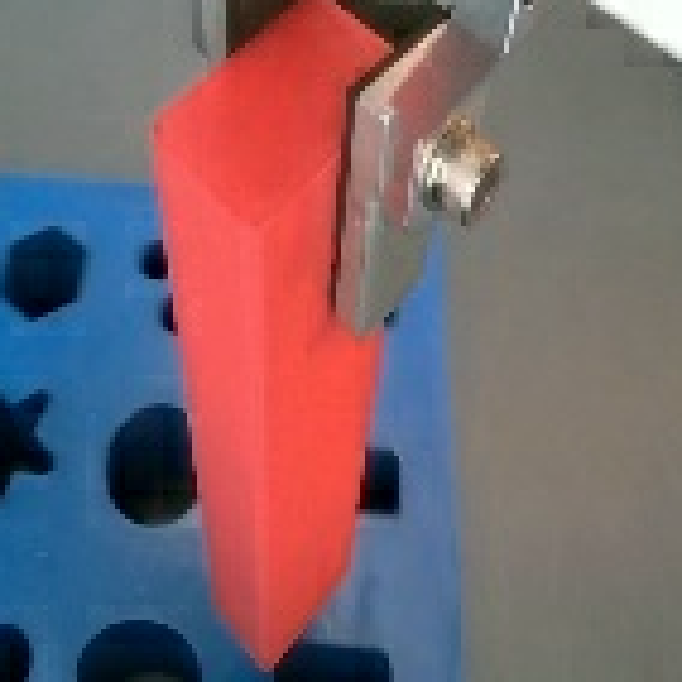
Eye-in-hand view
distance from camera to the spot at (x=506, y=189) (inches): 18.2
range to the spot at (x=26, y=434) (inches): 12.6
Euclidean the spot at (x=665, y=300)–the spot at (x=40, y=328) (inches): 13.1
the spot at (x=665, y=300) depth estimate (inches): 17.2
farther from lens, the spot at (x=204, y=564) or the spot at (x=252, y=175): spot at (x=204, y=564)
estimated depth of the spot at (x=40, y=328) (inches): 12.9
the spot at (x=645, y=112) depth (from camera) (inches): 19.9
